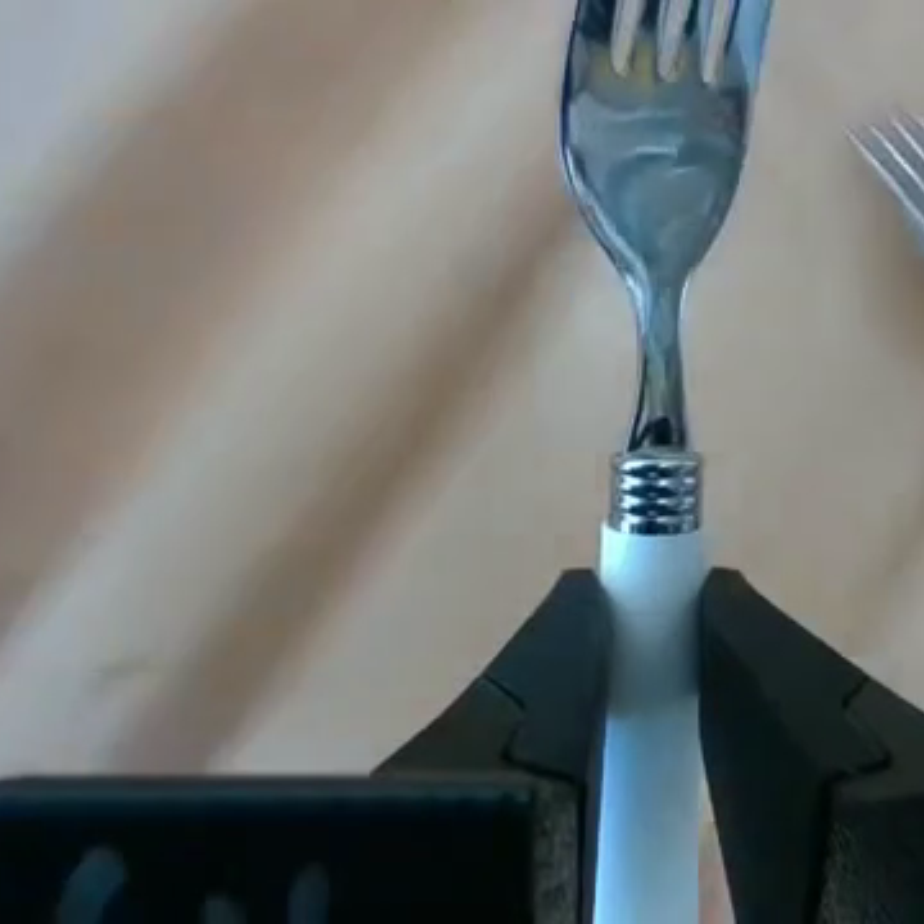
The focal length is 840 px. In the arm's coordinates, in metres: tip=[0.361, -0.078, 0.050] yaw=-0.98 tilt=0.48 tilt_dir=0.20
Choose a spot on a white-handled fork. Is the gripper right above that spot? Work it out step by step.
White-handled fork: at (650, 488)
Going straight down, the gripper lands at: (657, 614)
Offset right in the image ≈ -0.005 m
Offset up in the image ≈ 0.016 m
Image right, in the arm's axes = (cos(yaw), sin(yaw)) = (cos(-0.98), sin(-0.98)) = (0.557, -0.830)
Image up, in the arm's axes = (-sin(yaw), cos(yaw)) = (0.830, 0.557)
Move = offset right · image right + offset up · image up = -0.005 · (0.557, -0.830) + 0.016 · (0.830, 0.557) = (0.010, 0.013) m
Target = tip + move = (0.361, -0.078) + (0.010, 0.013) = (0.371, -0.065) m
Length of the move = √(0.010² + 0.013²) = 0.016 m
Lined up (within 0.02 m)? 0.016 < 0.02, so yes
